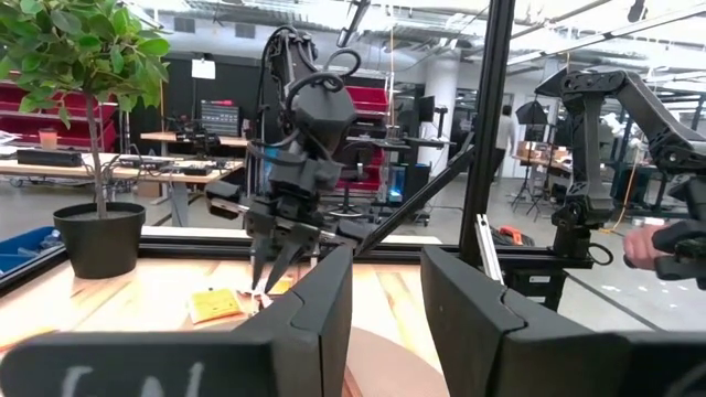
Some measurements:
Which of point (x=462, y=47) and point (x=366, y=205) is at the front, depth-wise?
=> Point (x=366, y=205)
how much farther is point (x=474, y=60) compared to point (x=639, y=318)
=> 8.4 feet
Any idea how far point (x=366, y=205) is from point (x=462, y=47)?
=> 9.1 feet
Along the optical axis, what's the offset from point (x=542, y=264) to point (x=194, y=104)?
=> 10.3 feet
